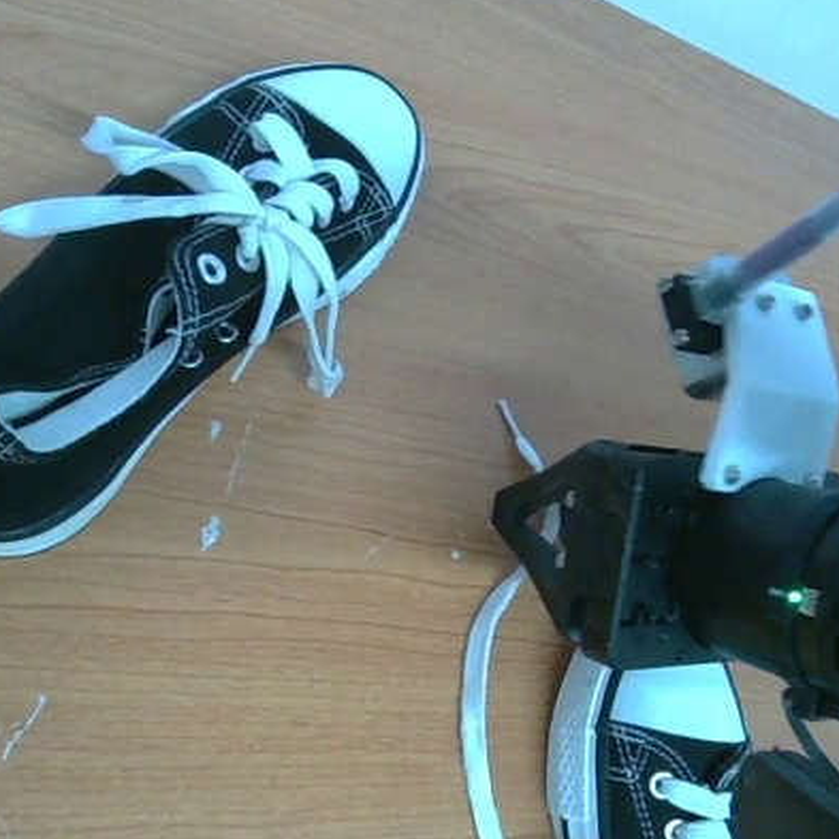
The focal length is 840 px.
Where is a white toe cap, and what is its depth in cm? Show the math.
Position in the image: (355, 103)
Opposite edges: (311, 68), (415, 164)
Size in the image = sqrt((415 - 311)**2 + (164 - 68)**2) = 142 px
True size ~ 5.5 cm
Depth = focal length * true size / size in the image = 840 * 5.5 / 142 = 32.5 cm
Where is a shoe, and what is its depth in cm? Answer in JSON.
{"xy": [250, 212], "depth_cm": 24.9}
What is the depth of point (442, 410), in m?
0.35
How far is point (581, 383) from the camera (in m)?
0.40
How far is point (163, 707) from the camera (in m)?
0.26
